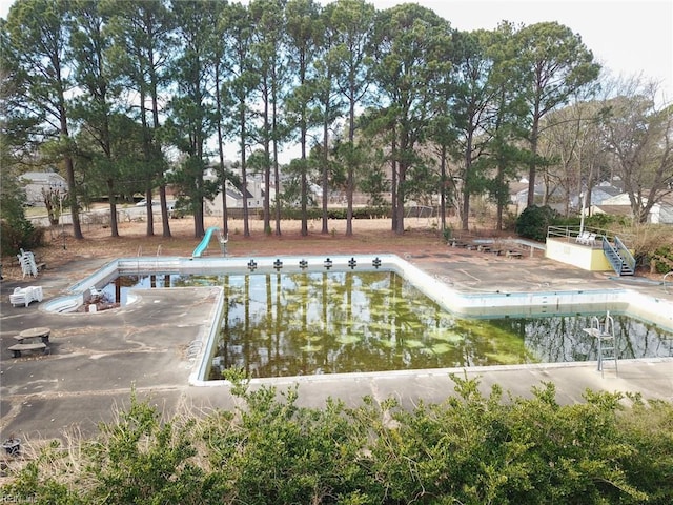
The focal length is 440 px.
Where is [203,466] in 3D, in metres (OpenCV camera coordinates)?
(-1.14, 1.83, 3.79)

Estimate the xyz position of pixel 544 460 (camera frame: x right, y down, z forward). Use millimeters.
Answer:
(1849, 1849, 3939)

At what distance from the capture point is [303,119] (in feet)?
72.7

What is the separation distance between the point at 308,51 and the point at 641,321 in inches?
762

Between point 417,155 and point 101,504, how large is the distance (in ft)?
75.6

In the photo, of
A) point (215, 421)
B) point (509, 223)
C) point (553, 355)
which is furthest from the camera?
point (509, 223)

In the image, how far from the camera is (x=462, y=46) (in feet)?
76.5

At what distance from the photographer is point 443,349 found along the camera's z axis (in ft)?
33.2

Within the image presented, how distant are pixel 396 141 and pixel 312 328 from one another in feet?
53.5

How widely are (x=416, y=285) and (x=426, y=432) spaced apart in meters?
12.5

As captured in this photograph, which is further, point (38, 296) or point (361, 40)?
point (361, 40)

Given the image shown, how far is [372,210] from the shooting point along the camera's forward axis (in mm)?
34031

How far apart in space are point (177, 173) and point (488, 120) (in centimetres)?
1693

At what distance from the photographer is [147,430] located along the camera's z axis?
12.8ft

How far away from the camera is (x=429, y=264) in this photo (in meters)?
18.1

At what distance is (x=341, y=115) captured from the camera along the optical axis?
945 inches

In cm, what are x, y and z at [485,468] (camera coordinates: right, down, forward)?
(122, 177, 363)

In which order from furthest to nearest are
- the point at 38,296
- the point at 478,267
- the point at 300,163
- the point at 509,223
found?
1. the point at 509,223
2. the point at 300,163
3. the point at 478,267
4. the point at 38,296

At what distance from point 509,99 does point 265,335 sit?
63.6 ft

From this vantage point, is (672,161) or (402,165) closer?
(672,161)

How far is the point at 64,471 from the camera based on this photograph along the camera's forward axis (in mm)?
3527

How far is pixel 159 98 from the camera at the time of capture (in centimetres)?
2238
